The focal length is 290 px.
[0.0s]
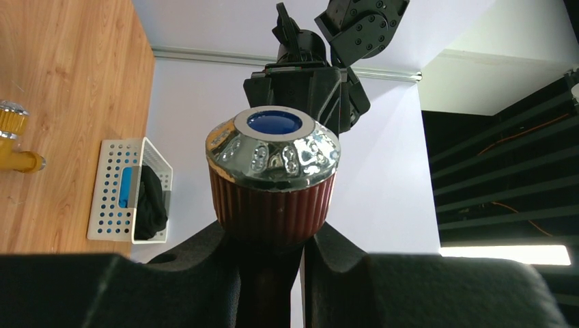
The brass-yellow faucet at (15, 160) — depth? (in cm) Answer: The camera is 32.5 centimetres from the brass-yellow faucet at (15, 160).
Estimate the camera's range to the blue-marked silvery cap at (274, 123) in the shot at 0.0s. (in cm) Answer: 9.0 centimetres.
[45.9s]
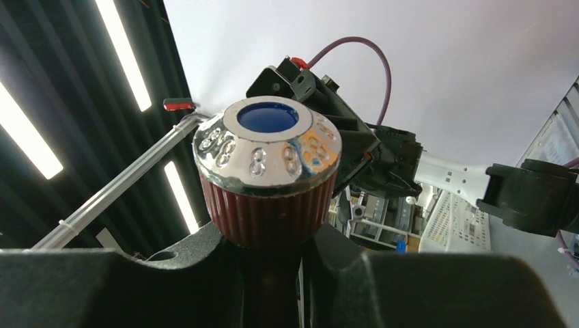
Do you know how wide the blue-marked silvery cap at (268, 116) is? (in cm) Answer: Somewhere near 3.6 centimetres.
